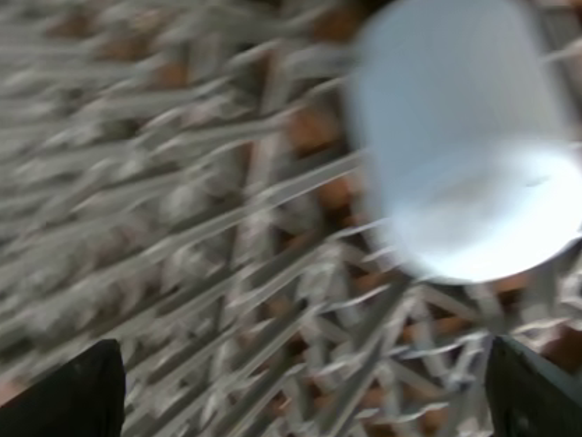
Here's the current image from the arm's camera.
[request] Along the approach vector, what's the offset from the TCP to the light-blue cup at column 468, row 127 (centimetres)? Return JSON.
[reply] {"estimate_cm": 4.5}
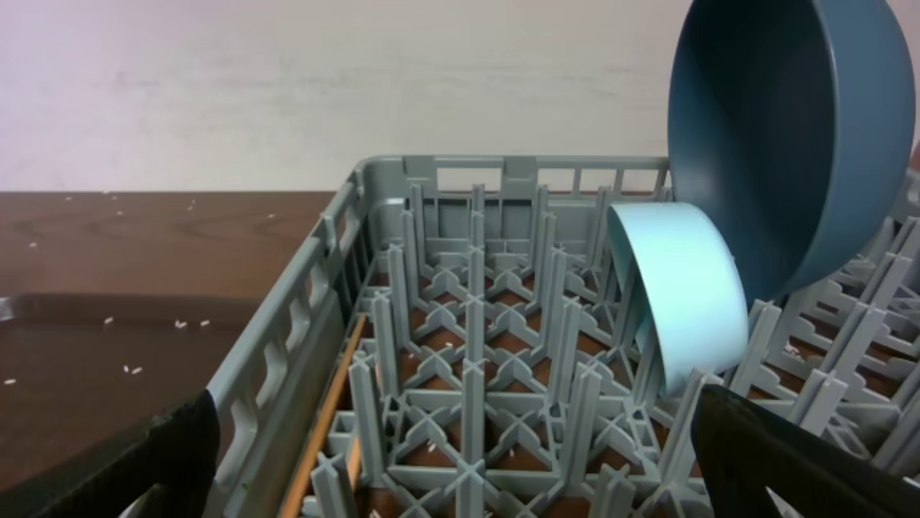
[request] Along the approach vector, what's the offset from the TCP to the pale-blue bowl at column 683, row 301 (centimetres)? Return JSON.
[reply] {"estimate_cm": 12.5}
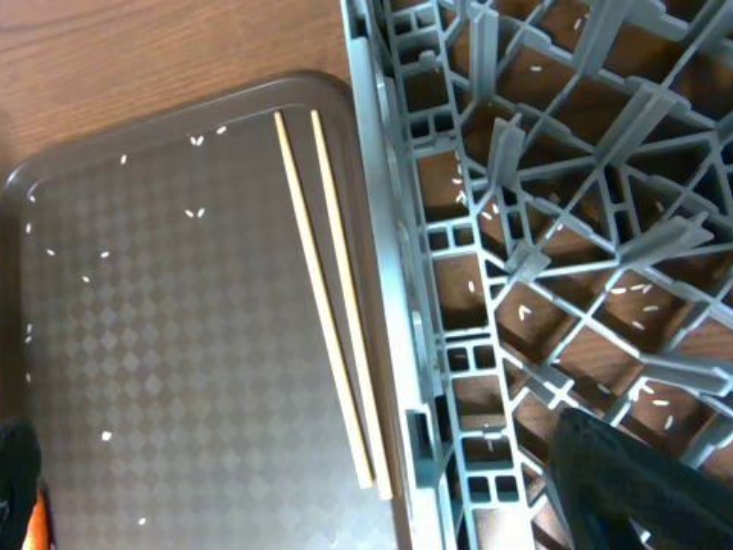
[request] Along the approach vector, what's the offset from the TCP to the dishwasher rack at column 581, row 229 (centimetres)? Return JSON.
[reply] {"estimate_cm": 16.5}
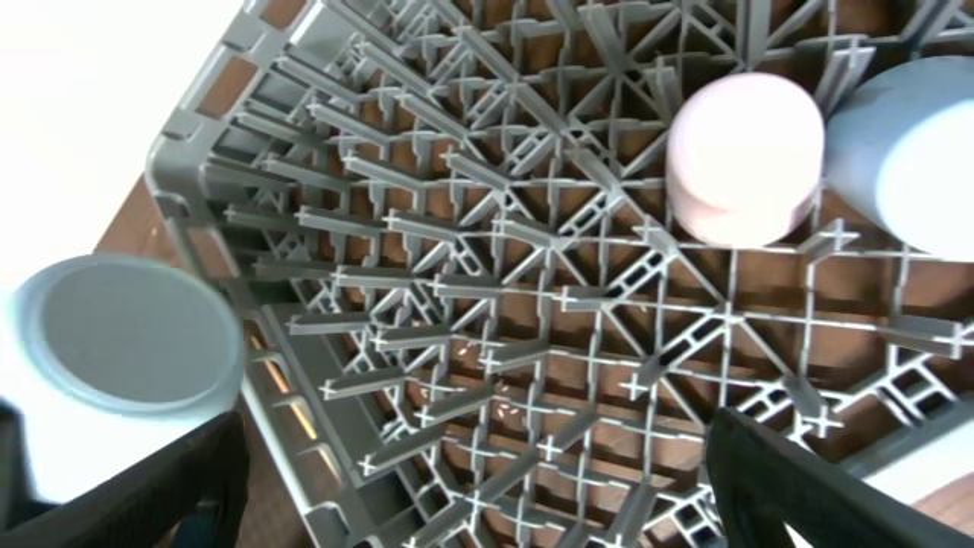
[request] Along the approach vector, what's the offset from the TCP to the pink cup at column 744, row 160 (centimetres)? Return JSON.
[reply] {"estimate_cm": 12.7}
